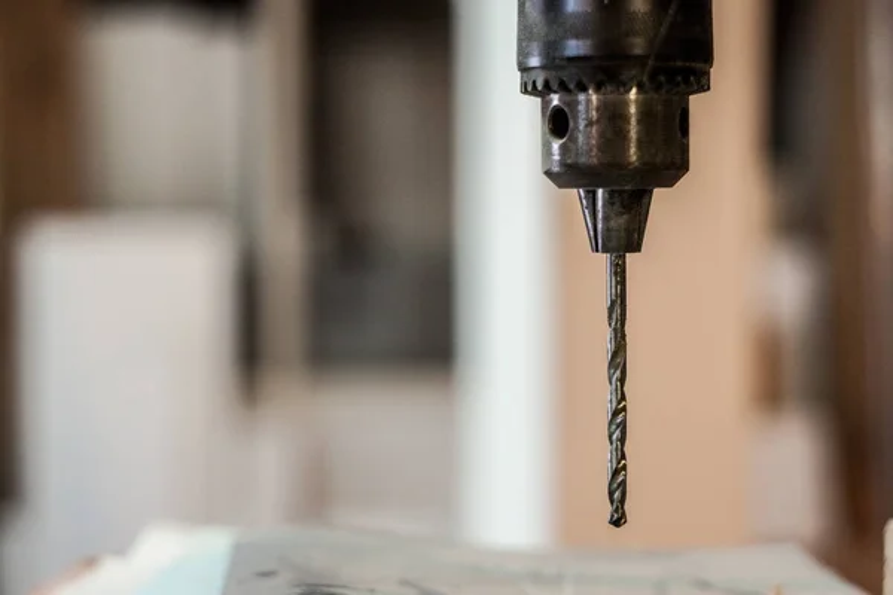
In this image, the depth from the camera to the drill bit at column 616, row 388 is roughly 19 inches.
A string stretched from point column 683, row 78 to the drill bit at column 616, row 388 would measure 3 inches.
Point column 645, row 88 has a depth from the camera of 19 inches.
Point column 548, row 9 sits 19 inches from the camera.
